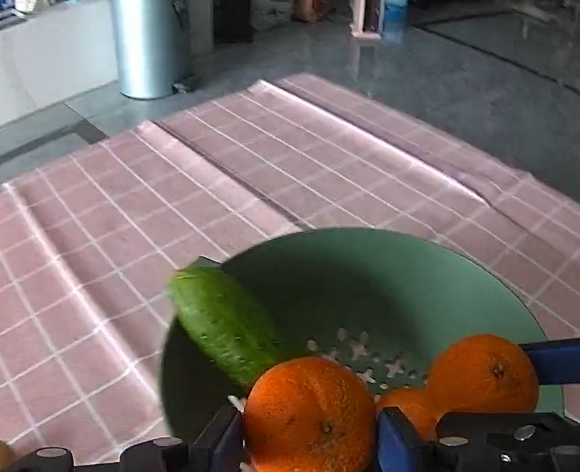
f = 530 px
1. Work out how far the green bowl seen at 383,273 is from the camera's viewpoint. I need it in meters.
Approximately 0.321 meters
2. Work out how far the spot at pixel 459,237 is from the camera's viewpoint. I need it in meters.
Approximately 0.438 meters
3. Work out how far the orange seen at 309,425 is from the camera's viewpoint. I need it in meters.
Approximately 0.130 meters
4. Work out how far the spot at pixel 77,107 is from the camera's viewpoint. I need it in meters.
Approximately 1.574 meters
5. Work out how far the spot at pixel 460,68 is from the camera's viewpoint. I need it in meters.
Approximately 1.928 meters
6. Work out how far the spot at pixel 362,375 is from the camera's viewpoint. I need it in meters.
Approximately 0.326 meters
